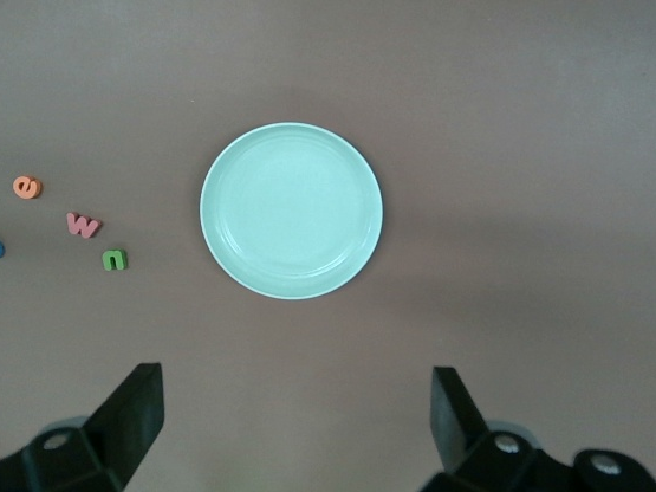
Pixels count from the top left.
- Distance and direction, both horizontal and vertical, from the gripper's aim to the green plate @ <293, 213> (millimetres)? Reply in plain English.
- 29 mm left and 14 mm up in the end effector's frame.
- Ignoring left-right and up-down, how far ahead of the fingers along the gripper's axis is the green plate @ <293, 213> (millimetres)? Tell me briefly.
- Close to 363 mm.
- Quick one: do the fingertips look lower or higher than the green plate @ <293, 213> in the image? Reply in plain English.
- In the image, the fingertips appear lower than the green plate @ <293, 213>.
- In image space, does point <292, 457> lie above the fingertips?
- No.
